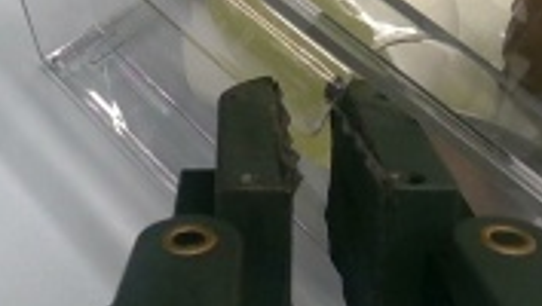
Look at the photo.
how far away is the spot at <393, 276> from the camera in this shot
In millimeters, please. 78 millimeters.
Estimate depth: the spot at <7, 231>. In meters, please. 0.186 meters.
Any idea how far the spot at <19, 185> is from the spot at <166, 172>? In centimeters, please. 4.3 centimeters.
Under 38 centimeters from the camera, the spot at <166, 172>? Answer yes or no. Yes.
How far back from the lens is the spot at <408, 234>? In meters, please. 0.076 meters.
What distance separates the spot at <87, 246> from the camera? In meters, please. 0.186 meters.
